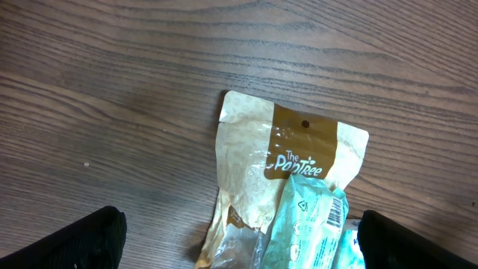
Camera-to-tan snack bag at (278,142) range, in millimeters?

201

Looking at the image, is the teal packet at (311,216) situated on the gripper's left or right?

right

Which direction and how far sideways to align the fingertips with the tan snack bag, in millimeters? Use signs: + is left.

-32

Along the approach direction, how far must the gripper still advance to reach the teal packet at (311,216), in millimeters?

80

